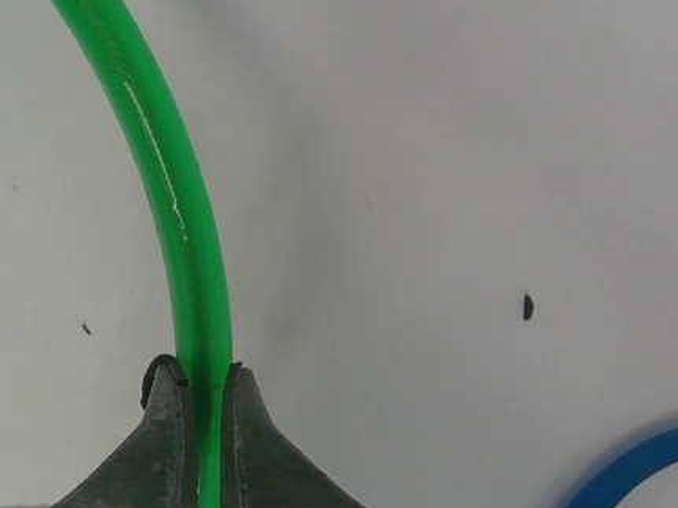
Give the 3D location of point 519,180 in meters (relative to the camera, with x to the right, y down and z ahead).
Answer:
(0.067, -0.027, 0.275)

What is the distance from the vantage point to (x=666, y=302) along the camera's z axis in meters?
0.300

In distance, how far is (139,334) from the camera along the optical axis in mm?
207

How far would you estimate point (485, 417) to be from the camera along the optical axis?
0.258m

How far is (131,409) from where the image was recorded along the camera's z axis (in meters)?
0.203

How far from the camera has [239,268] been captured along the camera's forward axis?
0.733ft

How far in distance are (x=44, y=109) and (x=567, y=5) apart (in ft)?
0.679

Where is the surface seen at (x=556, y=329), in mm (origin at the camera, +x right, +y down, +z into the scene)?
(81, 29, 275)

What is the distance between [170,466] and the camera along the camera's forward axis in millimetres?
86

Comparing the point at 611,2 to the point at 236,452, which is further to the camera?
the point at 611,2

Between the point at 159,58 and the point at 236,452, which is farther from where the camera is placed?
the point at 159,58

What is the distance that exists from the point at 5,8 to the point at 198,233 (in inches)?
4.81

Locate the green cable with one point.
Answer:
(178, 208)

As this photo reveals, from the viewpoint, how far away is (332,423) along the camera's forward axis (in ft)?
0.760

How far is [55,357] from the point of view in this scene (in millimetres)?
195

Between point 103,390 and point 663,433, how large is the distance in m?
0.222

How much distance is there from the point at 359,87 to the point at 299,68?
0.075 feet

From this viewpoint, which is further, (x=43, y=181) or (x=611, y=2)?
(x=611, y=2)
